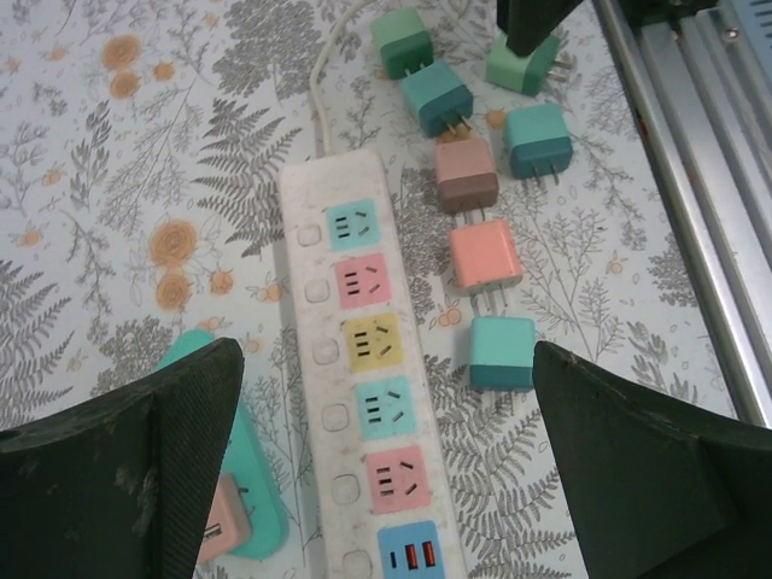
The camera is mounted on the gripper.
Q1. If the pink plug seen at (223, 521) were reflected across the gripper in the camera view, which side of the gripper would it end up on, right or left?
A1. Right

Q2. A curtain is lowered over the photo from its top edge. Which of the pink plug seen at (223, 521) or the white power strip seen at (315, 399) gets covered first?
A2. The white power strip

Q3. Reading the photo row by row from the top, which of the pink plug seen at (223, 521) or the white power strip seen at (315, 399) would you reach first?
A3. The white power strip

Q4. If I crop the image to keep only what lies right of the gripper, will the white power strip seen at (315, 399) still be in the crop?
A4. No

